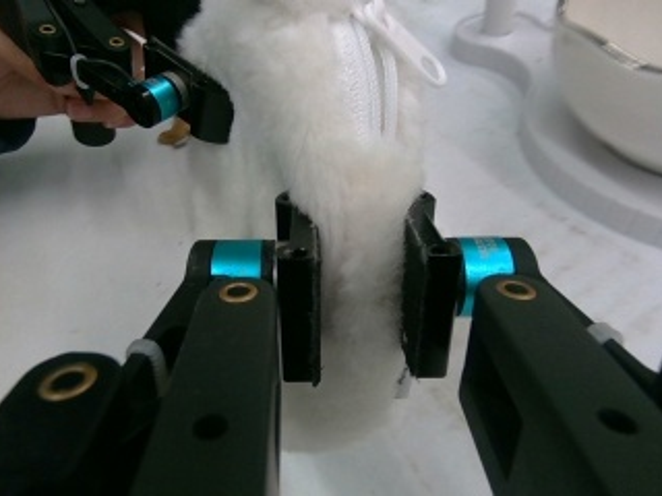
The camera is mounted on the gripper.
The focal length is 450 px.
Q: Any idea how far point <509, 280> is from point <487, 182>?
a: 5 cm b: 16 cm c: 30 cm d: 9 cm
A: b
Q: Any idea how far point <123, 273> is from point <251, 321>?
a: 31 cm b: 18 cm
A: b
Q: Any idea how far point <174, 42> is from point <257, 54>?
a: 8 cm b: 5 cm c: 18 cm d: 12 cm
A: d
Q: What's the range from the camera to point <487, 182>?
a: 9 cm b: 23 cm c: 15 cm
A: b
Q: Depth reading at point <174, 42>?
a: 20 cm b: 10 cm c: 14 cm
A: a
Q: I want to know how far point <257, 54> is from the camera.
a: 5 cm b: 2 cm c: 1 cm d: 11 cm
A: d
